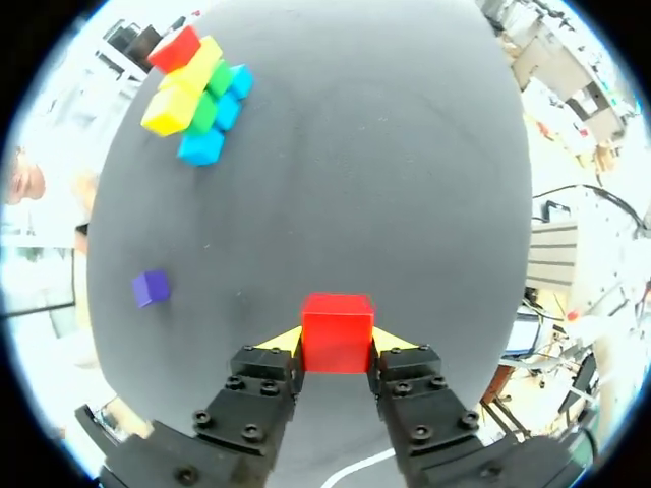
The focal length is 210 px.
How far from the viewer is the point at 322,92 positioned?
17.2 centimetres

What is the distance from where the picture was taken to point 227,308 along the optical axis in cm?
17.3

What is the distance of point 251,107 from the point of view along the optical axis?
0.577ft

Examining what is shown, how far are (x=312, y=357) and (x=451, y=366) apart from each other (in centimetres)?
15.3

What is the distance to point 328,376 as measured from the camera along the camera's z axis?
0.546 ft

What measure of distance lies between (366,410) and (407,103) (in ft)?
0.995

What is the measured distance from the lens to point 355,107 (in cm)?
16.9

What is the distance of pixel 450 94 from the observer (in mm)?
163

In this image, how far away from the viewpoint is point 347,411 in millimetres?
164

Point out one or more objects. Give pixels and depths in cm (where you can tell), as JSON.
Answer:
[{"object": "dark bench", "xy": [387, 153], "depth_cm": 16.7}, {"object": "red cube", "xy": [336, 329], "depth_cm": 9.0}, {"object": "purple cube", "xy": [151, 288]}]

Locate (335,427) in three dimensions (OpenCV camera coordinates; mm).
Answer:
(0, 185, 164)

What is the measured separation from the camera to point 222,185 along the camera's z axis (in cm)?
17.6

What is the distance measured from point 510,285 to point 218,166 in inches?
12.29

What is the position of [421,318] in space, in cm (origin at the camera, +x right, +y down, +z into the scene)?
(7.3, 5.9, 16.4)

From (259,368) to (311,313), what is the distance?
34 millimetres
